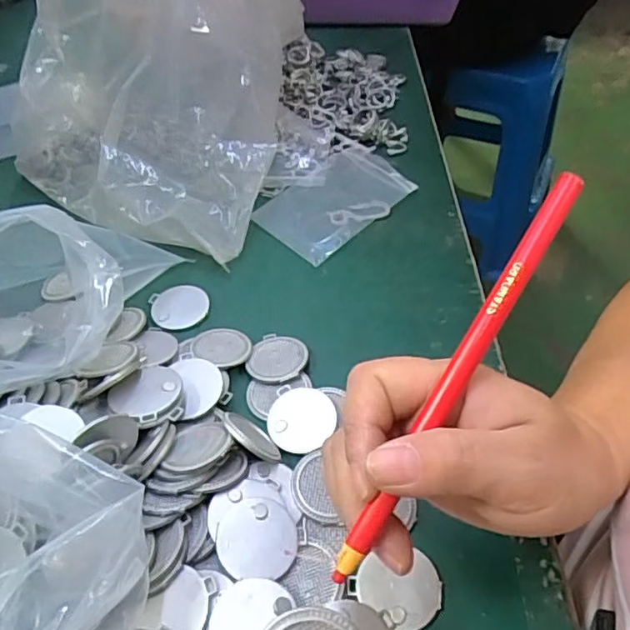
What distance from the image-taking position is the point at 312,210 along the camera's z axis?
488 millimetres

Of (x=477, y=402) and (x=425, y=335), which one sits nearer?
(x=477, y=402)

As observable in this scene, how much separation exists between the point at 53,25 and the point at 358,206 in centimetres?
27.2

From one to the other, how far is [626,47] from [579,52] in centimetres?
16.4

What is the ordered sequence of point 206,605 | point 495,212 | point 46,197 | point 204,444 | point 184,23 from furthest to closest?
point 495,212
point 46,197
point 184,23
point 204,444
point 206,605

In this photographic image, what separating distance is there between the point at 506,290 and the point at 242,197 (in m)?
0.298

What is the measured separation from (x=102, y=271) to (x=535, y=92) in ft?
3.424

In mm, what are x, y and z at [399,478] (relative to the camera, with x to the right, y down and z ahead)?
(27, 53, 190)

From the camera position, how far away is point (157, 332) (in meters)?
0.409

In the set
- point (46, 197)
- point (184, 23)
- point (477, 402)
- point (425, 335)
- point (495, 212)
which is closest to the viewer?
point (477, 402)

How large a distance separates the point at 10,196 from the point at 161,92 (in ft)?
0.530

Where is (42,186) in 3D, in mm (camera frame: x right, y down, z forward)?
(-236, -112, 513)

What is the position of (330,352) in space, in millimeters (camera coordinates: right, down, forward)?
(10, 25, 397)

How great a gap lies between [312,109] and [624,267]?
1147 millimetres

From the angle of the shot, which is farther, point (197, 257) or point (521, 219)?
point (521, 219)

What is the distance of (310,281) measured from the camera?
1.451 ft

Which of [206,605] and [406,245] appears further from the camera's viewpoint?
[406,245]

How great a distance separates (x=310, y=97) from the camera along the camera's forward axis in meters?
0.595

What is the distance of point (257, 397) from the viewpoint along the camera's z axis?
370mm

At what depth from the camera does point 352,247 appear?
459 mm

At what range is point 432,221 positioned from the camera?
1.574 feet

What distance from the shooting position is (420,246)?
463mm

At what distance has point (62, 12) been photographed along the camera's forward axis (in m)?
0.441
